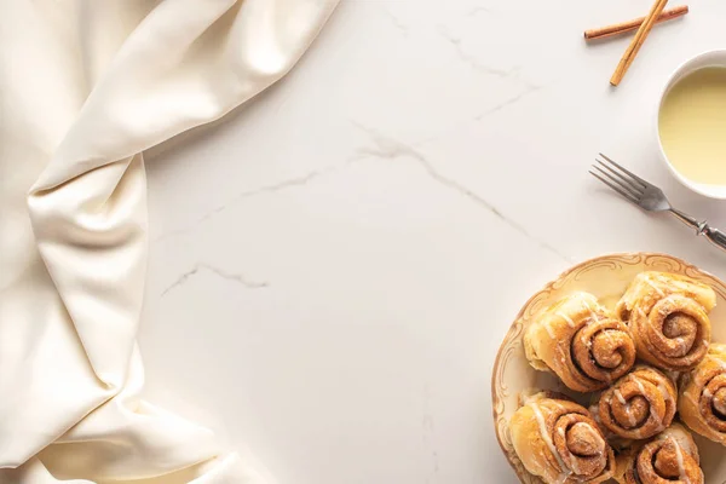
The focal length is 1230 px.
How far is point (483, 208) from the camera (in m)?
1.051
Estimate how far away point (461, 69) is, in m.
1.053
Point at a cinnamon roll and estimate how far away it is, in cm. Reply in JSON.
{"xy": [580, 344], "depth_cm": 97.0}
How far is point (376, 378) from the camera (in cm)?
104.6
